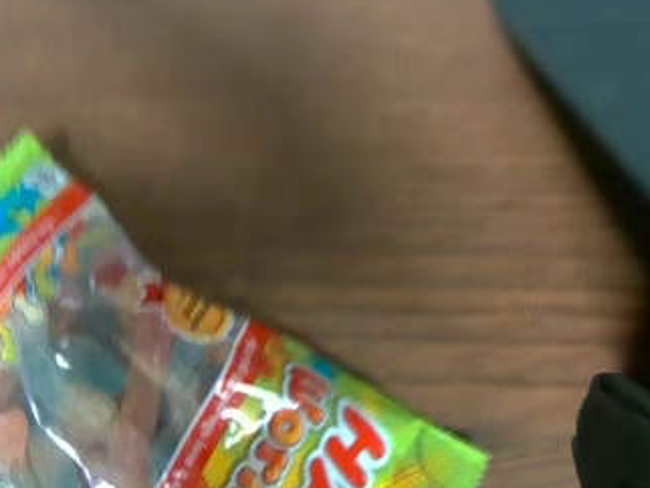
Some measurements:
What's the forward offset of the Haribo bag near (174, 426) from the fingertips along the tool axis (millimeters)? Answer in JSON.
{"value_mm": 65}
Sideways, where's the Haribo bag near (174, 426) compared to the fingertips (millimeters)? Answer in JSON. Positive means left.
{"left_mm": 27}
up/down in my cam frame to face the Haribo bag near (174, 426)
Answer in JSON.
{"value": "down"}
